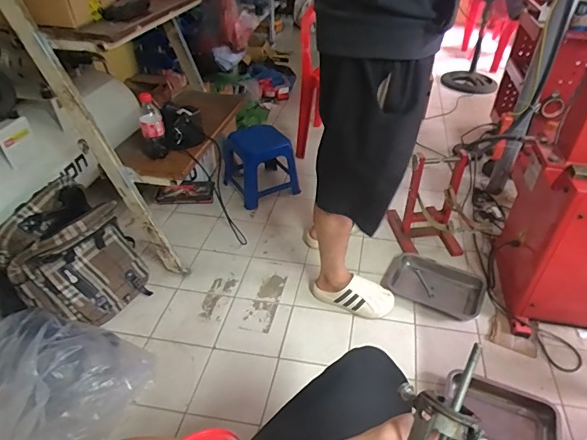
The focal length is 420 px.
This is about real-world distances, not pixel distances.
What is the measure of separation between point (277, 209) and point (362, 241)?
14.90 inches

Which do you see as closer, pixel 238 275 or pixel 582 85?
pixel 582 85

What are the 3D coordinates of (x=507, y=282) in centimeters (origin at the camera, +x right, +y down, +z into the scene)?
(72.4, 21.2, 134.4)

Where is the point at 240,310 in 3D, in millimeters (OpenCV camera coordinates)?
(-163, 283, 1314)

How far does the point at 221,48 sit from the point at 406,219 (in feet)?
4.886

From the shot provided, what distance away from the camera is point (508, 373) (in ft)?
3.690

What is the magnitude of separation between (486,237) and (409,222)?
0.337m

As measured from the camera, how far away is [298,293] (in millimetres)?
1364

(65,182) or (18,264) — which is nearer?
(18,264)

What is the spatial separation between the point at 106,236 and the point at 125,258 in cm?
8.4

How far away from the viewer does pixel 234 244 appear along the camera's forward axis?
5.070 ft

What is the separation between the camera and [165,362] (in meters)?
1.148

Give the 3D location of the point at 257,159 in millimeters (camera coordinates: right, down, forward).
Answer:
(-137, -241, 1659)

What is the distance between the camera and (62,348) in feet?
3.334

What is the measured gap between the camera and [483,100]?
245.5cm

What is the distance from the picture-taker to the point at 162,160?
1.238 m

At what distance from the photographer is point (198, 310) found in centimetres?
130.9

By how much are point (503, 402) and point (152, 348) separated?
974 millimetres

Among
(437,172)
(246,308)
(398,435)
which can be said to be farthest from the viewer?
(437,172)

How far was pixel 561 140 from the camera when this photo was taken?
1.032 metres

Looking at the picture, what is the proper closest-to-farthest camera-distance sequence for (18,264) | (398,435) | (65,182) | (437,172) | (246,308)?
(398,435)
(18,264)
(65,182)
(246,308)
(437,172)

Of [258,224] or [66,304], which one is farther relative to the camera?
[258,224]

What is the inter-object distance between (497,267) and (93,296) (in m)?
1.247
